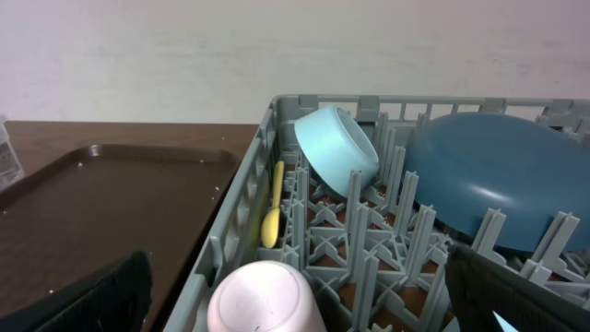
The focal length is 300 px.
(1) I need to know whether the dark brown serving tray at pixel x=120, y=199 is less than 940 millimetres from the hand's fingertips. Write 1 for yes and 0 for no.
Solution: 1
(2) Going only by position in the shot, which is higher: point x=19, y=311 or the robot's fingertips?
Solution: the robot's fingertips
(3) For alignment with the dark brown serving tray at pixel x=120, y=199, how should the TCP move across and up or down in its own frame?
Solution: left: 236 millimetres, down: 141 millimetres
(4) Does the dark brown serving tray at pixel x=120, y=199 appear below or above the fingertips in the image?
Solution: above
